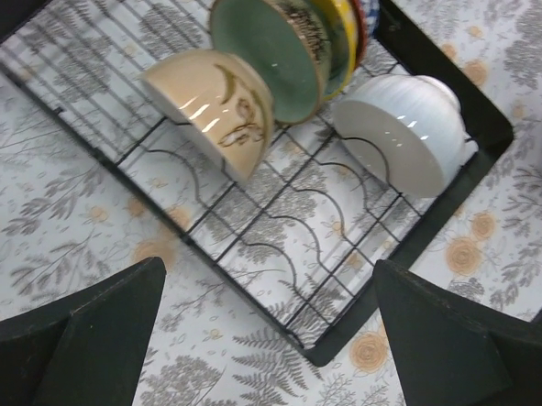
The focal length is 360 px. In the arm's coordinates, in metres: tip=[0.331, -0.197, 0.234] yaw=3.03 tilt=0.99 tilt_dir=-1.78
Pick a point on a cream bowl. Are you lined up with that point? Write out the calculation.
Cream bowl: at (215, 110)
Going straight down, the gripper lands at: (239, 262)
Error right in the image ≈ -0.024 m
Error up in the image ≈ 0.102 m
Image right, in the arm's axes = (cos(yaw), sin(yaw)) = (cos(3.03), sin(3.03)) = (-0.994, 0.111)
Image up, in the arm's axes = (-sin(yaw), cos(yaw)) = (-0.111, -0.994)
Move = error right × image right + error up × image up = -0.024 × (-0.994, 0.111) + 0.102 × (-0.111, -0.994) = (0.013, -0.104) m
Target = tip + move = (0.331, -0.197) + (0.013, -0.104) = (0.344, -0.301) m
Length of the move = √(0.013² + (-0.104)²) = 0.105 m
Lined up (within 0.02 m)? 0.105 ≥ 0.02, so no
